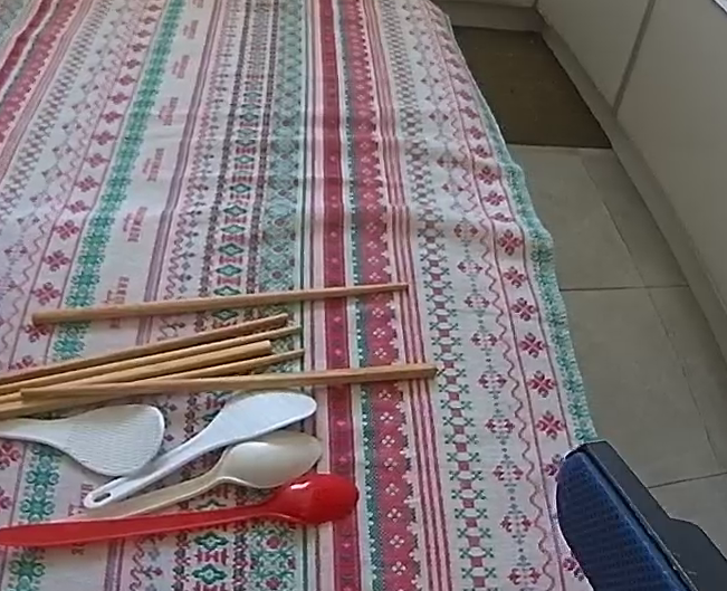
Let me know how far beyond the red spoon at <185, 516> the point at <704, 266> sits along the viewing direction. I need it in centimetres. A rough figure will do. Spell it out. fifty-three centimetres
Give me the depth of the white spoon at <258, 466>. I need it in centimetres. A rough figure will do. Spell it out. thirty-four centimetres
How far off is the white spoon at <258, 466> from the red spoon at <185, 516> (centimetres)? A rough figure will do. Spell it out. five centimetres
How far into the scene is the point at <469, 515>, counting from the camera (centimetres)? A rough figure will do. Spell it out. thirty-six centimetres
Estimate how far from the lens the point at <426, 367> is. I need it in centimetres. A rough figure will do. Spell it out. forty-one centimetres
